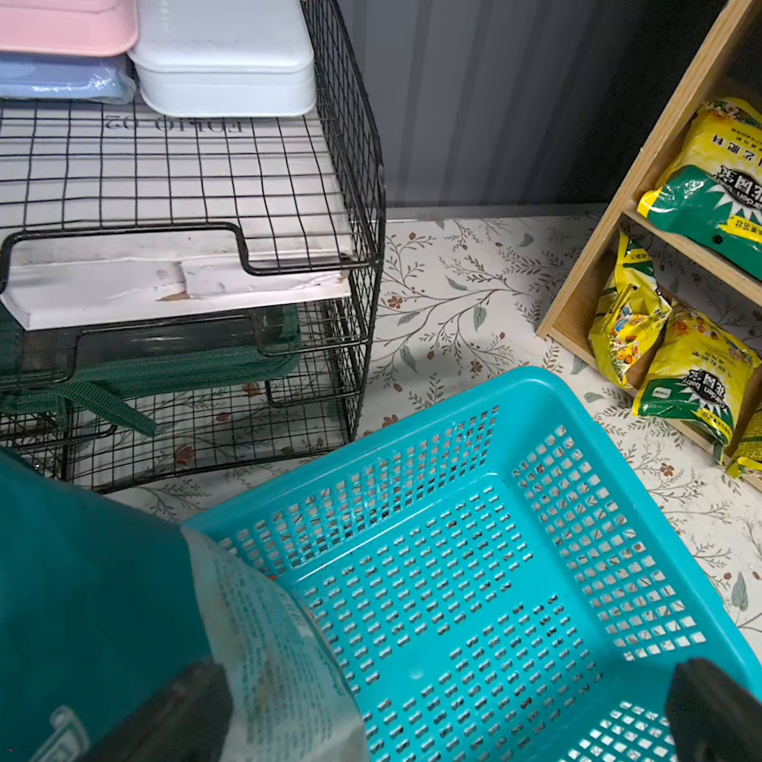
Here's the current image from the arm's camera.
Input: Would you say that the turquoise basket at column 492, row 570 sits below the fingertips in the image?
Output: no
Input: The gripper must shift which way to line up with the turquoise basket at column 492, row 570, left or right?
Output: right
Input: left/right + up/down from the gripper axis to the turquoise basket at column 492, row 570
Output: right by 42 mm; down by 193 mm
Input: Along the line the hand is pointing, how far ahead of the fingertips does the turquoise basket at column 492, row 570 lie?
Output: 231 mm
